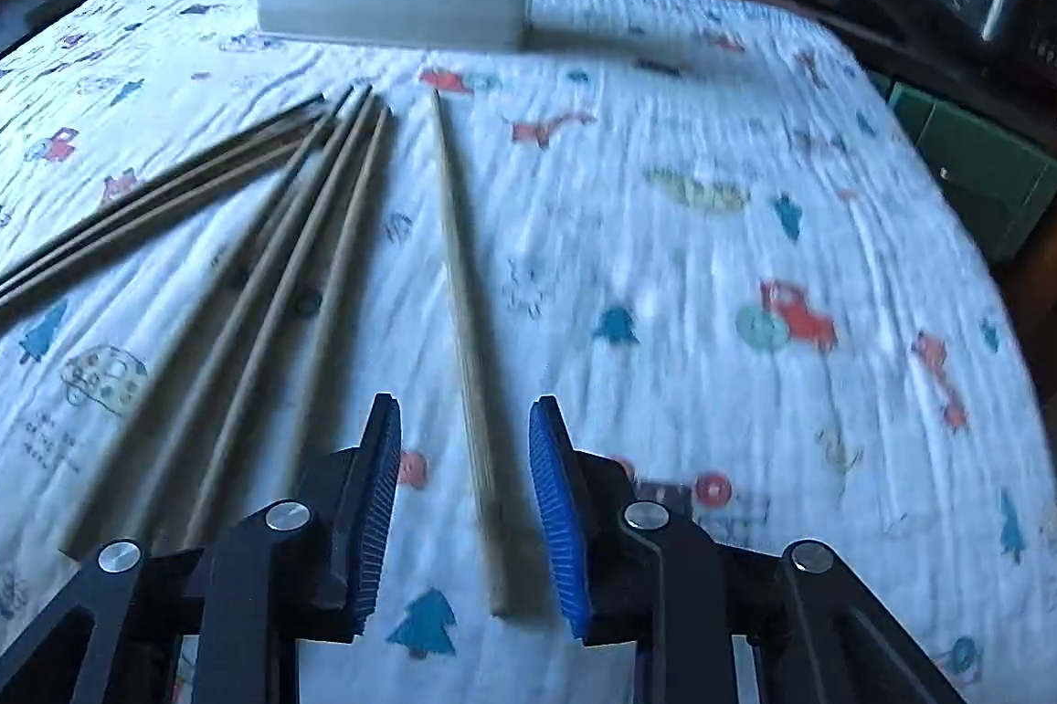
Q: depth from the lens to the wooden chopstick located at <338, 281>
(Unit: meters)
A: 0.187
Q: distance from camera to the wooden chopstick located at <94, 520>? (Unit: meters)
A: 0.126
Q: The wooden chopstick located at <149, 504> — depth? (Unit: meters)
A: 0.132
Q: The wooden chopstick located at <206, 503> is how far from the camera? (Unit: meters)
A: 0.133
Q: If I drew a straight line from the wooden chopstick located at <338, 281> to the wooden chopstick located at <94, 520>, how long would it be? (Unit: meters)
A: 0.113
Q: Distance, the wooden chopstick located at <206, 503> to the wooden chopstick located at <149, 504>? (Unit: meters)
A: 0.019
